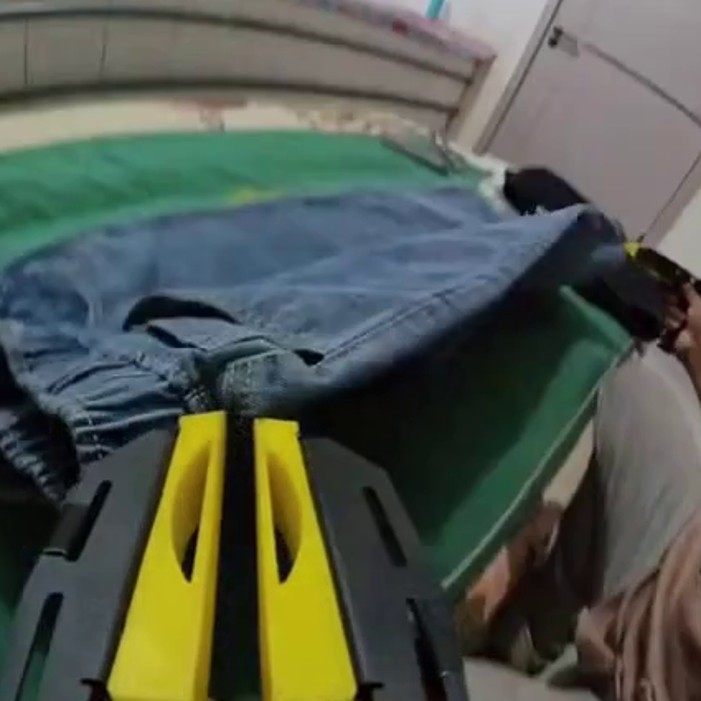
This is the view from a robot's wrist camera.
Estimate how far from the lens pixel [338, 216] is.
(a) 61.8 centimetres
(b) 132.6 centimetres
a

What depth would a depth sensor at the camera report for pixel [518, 375]?
(a) 52.4 centimetres
(b) 251.2 centimetres
(c) 550.2 centimetres
(d) 114.7 centimetres
a

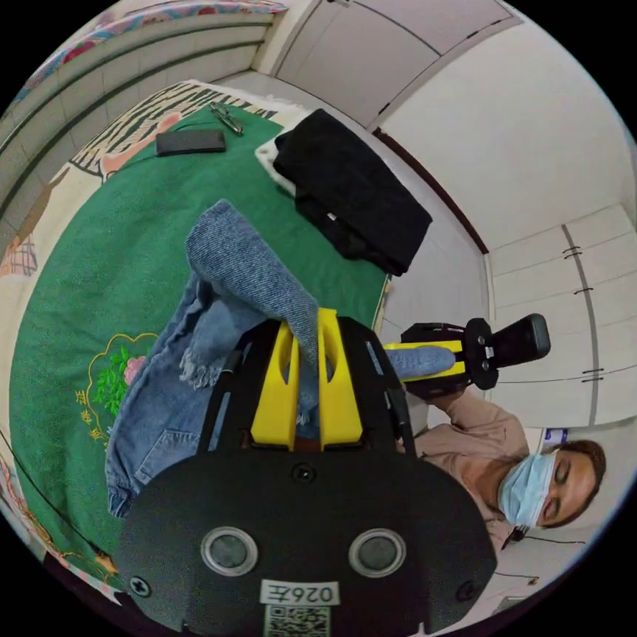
Estimate how far from the lens pixel [356, 240] is.
(a) 47.2 centimetres
(b) 203.7 centimetres
(c) 423.2 centimetres
(d) 98.0 centimetres
a

What depth would a depth sensor at the camera report for pixel [358, 309]?
(a) 75.7 centimetres
(b) 48.1 centimetres
(c) 119.0 centimetres
b

